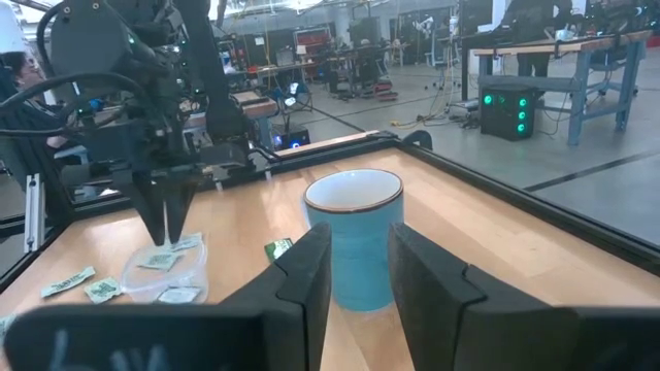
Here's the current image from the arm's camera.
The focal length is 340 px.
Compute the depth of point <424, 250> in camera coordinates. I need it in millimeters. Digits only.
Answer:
81
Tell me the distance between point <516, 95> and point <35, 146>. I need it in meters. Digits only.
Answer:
3.667
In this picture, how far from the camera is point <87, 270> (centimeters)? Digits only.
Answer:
47.2
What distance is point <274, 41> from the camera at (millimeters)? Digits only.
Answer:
4232
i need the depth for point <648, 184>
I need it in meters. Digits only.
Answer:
2.127
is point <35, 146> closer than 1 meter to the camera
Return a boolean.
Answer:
True
